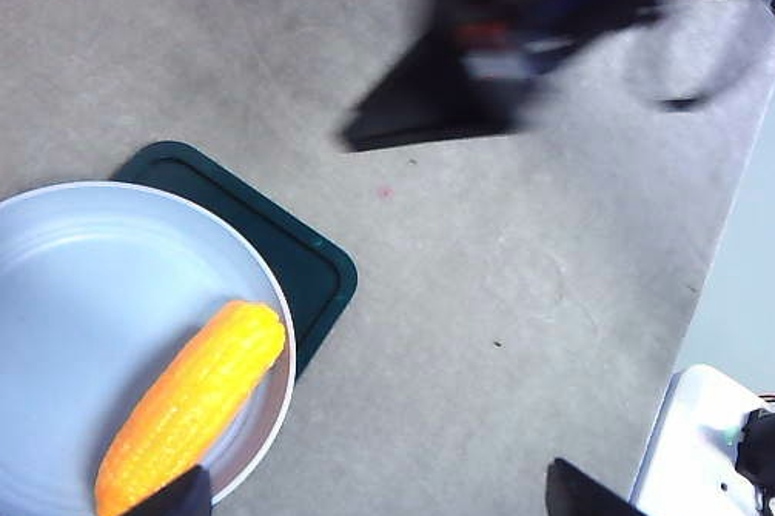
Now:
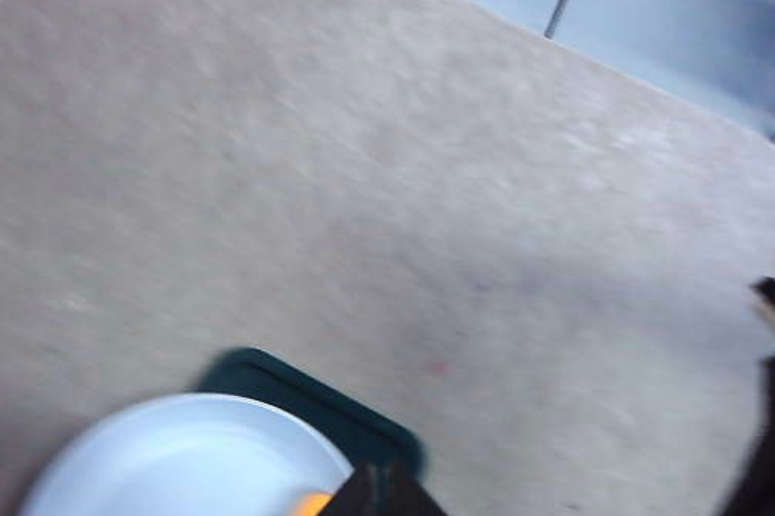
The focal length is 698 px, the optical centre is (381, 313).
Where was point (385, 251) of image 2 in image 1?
[340, 59]
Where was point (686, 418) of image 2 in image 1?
[623, 272]
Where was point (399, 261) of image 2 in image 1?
[354, 71]
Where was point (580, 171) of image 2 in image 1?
hidden
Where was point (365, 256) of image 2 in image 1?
[317, 61]
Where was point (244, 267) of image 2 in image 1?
[179, 52]
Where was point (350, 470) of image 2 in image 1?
[277, 283]
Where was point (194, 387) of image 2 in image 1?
[114, 177]
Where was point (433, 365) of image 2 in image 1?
[377, 189]
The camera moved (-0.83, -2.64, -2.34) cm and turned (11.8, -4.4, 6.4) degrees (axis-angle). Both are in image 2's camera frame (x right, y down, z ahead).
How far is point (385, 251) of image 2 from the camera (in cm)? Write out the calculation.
Match in image 1: (340, 59)
Lens distortion: small
Corrected for the turn = (340, 59) rotated by (-11.8, 4.4, -6.4) degrees = (376, 216)
Disparity in y = 216 − 251 = -35 px
Pixels from centre = 216 − 313 = -97 px
Depth = (focal length × move down − pixels from centre × move ahead) / disparity = (698 × (-2.64) − (-97) × (-2.34)) / (-35) = (-1842.72 − 226.98) / (-35) = -2069.7 / (-35) = 59.1 cm
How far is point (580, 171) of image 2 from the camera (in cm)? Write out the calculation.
Match in image 1: hidden, so can't triangulate
Depth ≈ 70.1 cm
